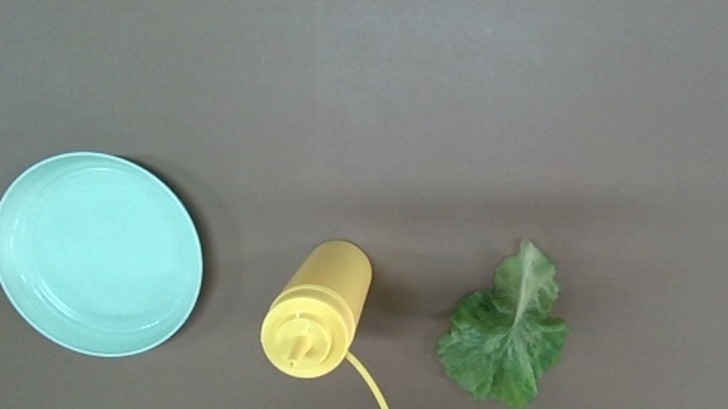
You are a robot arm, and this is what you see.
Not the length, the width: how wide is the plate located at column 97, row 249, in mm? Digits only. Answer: 199
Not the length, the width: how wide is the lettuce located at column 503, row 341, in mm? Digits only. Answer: 111
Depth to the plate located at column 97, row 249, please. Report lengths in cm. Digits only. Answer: 55.5
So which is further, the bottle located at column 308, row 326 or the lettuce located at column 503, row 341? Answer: lettuce
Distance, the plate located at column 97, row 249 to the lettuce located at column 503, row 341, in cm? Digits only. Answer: 40.4
